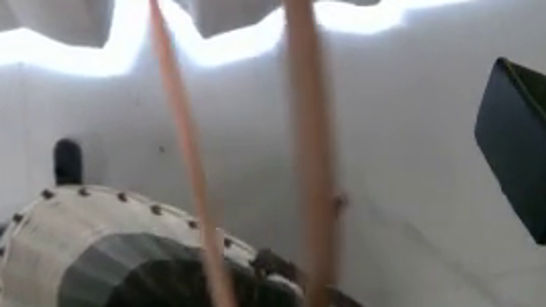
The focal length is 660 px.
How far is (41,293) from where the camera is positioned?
63.6 cm

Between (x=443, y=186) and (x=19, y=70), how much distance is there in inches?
27.50

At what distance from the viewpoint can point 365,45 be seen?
1091 mm

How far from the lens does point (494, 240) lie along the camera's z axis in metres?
1.064

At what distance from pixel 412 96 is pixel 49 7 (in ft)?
1.915

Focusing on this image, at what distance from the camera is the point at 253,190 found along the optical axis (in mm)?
1037

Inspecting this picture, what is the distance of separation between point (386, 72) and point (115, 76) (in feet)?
1.441

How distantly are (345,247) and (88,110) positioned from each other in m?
0.452

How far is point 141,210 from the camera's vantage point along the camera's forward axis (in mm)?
594

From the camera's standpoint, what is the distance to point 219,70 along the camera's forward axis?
3.478ft

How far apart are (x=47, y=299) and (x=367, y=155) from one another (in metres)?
0.576

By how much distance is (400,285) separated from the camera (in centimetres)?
103.6

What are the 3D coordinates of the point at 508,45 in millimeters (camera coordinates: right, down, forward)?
(381, -180, 1124)

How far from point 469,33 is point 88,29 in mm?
620

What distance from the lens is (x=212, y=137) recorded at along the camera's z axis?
104.4 cm

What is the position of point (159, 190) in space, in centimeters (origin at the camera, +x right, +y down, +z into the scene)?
(-17.9, 5.6, 102.2)

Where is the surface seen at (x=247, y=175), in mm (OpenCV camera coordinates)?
(-44, 34, 1038)

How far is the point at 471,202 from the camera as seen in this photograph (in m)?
1.071
